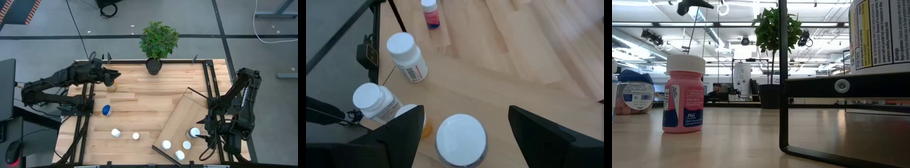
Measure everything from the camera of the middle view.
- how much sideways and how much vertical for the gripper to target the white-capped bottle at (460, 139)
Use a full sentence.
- To face the white-capped bottle at (460, 139) head-on, the hand should translate 0.5 centimeters left and 3.1 centimeters down.
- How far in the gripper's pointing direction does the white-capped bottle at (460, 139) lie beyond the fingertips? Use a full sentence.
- Along the gripper's pointing direction, the white-capped bottle at (460, 139) lies ahead of the fingertips by 0.6 centimeters.
